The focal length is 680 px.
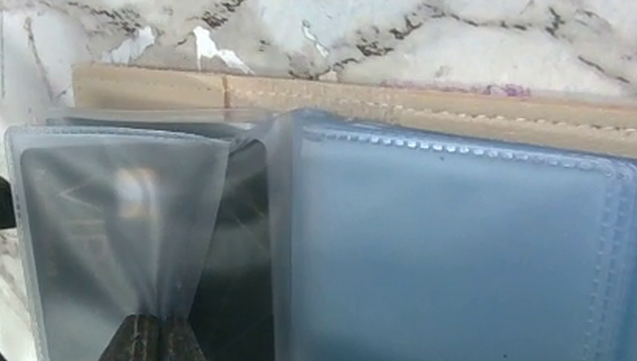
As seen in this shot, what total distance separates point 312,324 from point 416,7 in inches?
2.61

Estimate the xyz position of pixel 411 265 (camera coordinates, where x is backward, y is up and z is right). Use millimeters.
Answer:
(-129, -16, 17)

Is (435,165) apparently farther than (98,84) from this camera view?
No

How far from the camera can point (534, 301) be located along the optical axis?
11.7cm

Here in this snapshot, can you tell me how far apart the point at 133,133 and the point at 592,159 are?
0.083 metres

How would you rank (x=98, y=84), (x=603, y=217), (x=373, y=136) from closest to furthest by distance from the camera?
(x=603, y=217) → (x=373, y=136) → (x=98, y=84)

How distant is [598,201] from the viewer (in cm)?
10.9

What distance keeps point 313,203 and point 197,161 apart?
2.5 centimetres

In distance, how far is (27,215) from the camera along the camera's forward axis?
0.136 metres

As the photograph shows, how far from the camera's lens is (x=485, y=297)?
0.399 ft

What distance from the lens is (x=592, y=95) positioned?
10.9 centimetres

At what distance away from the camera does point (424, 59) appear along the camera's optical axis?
123 millimetres

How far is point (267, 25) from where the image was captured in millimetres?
143

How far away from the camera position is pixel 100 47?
17.8 cm

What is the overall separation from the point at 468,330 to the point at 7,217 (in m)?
0.102

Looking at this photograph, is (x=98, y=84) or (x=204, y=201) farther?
(x=98, y=84)

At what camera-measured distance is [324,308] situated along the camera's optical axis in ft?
0.468

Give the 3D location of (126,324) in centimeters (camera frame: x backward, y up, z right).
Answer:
(-12.7, -2.8, -3.7)

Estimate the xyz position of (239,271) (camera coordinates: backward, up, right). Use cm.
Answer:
(-14.5, -2.0, -1.7)

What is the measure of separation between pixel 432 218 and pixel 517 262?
0.016 m

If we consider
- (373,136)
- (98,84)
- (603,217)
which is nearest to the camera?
(603,217)

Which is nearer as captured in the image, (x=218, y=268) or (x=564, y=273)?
(x=564, y=273)
